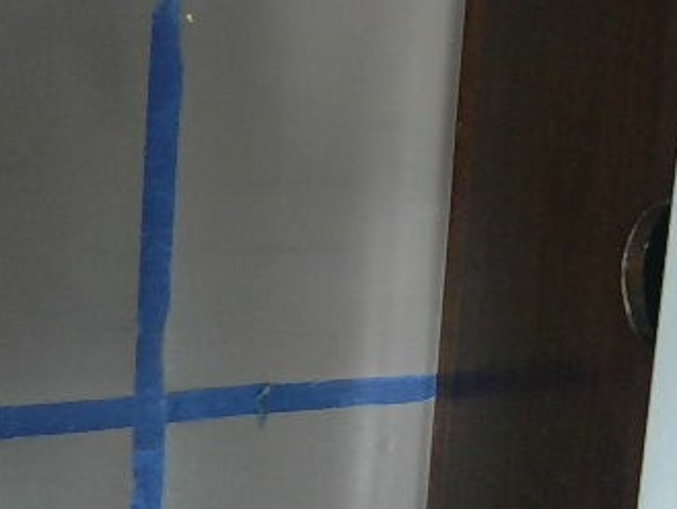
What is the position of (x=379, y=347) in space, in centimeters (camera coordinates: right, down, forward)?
(1.5, 3.3, 34.6)

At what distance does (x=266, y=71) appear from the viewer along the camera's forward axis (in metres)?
0.307

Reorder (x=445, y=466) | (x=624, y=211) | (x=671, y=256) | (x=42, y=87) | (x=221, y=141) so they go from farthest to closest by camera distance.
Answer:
(x=445, y=466)
(x=221, y=141)
(x=42, y=87)
(x=624, y=211)
(x=671, y=256)

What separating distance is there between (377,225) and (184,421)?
3.64 inches

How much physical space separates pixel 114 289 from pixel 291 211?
6.2 centimetres

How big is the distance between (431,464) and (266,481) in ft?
0.212

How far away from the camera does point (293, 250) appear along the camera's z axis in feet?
1.064

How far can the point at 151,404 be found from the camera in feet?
1.037

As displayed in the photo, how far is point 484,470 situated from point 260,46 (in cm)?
15.9

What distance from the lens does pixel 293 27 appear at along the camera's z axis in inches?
12.10

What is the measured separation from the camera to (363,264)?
13.22 inches

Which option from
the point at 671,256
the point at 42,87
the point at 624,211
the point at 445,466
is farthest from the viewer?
the point at 445,466

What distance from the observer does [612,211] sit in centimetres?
25.5

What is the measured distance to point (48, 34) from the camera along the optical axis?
10.99 inches

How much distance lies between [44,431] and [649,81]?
20.7cm

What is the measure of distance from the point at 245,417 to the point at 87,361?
5.8cm

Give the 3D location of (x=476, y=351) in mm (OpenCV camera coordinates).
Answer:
(47, 33, 327)

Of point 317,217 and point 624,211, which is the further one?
point 317,217

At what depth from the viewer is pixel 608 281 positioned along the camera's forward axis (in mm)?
258

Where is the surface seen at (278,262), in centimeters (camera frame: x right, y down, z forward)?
(-2.0, 0.3, 32.3)

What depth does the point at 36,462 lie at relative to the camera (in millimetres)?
306

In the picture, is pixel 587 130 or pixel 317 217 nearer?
pixel 587 130
